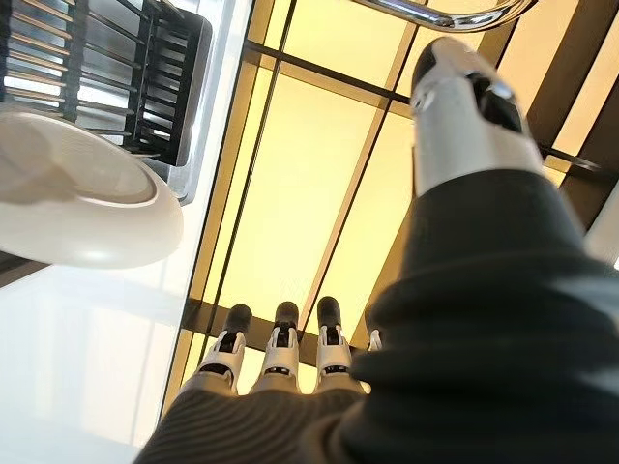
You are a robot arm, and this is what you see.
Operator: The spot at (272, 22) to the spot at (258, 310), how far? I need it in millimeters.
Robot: About 599 millimeters.
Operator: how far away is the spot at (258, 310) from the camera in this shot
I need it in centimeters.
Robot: The depth is 73.1 centimeters.
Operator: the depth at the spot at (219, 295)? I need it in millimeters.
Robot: It's about 723 millimeters away.
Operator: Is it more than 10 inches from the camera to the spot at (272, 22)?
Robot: yep
